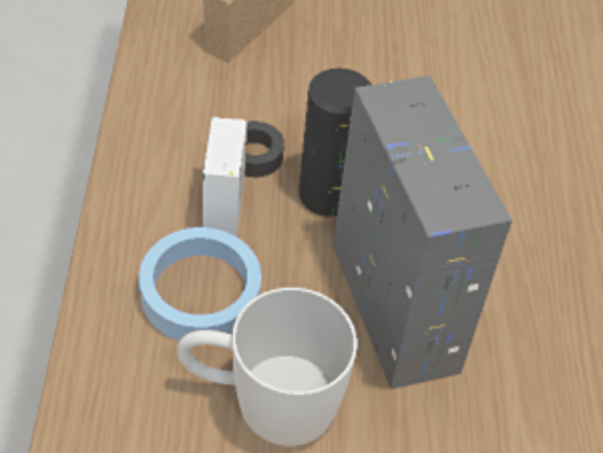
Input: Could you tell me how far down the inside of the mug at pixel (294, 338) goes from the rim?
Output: 7.9 cm
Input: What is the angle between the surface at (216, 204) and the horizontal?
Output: 90°
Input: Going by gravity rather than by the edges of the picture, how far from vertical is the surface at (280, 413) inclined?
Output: 3°
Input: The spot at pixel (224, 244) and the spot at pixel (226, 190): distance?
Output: 4.7 cm
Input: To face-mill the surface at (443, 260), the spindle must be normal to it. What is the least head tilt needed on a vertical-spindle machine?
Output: 90°
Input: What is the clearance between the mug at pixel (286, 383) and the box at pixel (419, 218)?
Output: 3.6 cm
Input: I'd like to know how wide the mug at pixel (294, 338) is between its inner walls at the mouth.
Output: 8.2 cm
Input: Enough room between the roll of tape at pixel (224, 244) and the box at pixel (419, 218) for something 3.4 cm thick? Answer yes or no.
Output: yes
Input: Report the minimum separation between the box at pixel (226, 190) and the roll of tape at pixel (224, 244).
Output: 1.0 cm
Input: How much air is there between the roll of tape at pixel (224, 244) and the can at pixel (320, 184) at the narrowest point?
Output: 7.8 cm
